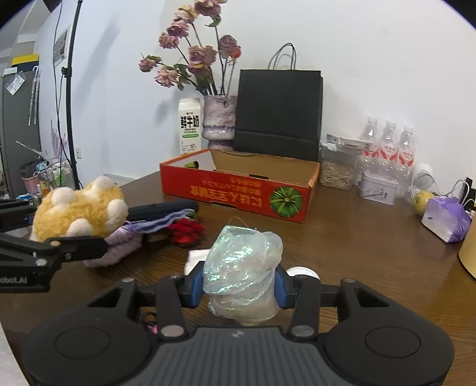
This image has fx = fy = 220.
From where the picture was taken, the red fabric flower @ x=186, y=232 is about 29.6 cm away.
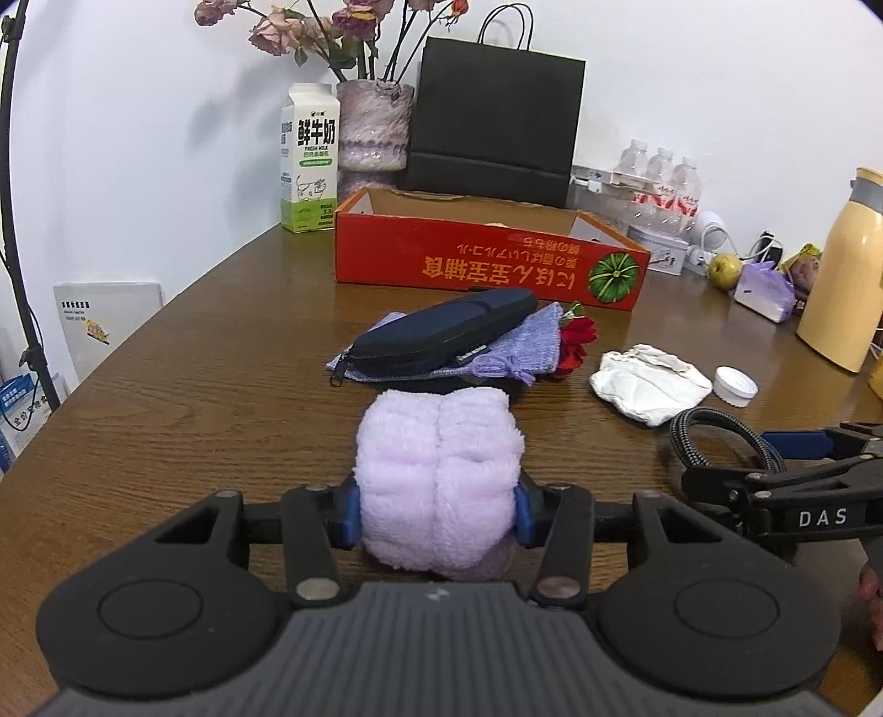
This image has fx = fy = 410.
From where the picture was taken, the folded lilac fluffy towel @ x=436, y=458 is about 12.3 cm away.
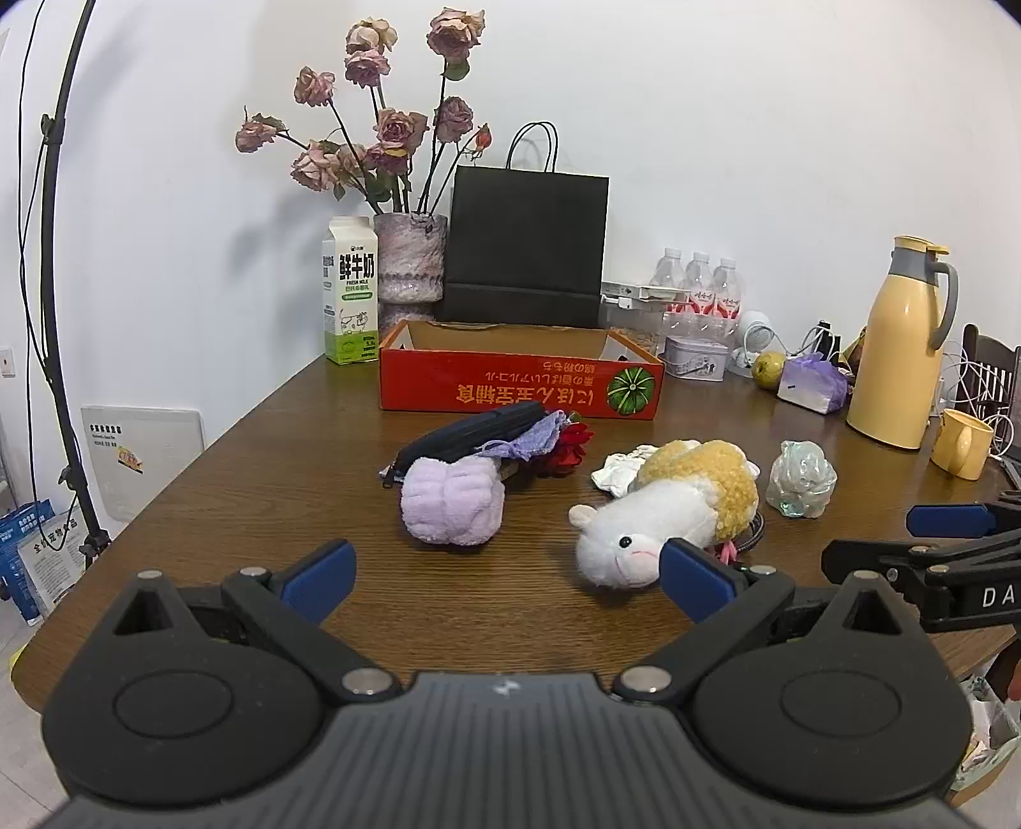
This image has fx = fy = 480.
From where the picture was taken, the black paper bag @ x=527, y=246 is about 73.5 cm away.
